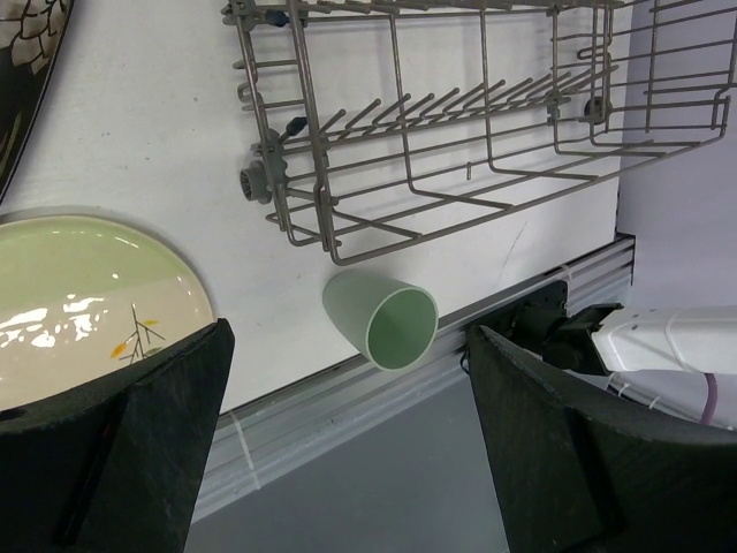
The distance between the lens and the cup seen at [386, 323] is 45.2 cm.
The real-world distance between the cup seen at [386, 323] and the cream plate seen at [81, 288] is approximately 26.4 cm.
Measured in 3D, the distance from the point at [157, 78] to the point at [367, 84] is 18.3 cm.
